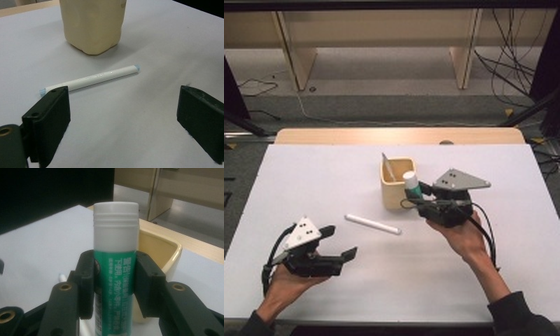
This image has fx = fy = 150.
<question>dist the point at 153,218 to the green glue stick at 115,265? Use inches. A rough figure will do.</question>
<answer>around 76 in</answer>
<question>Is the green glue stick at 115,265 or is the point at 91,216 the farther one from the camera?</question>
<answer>the point at 91,216</answer>
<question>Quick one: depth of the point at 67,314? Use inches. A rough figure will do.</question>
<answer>around 2 in</answer>
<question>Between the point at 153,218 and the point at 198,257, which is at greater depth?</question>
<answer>the point at 153,218</answer>
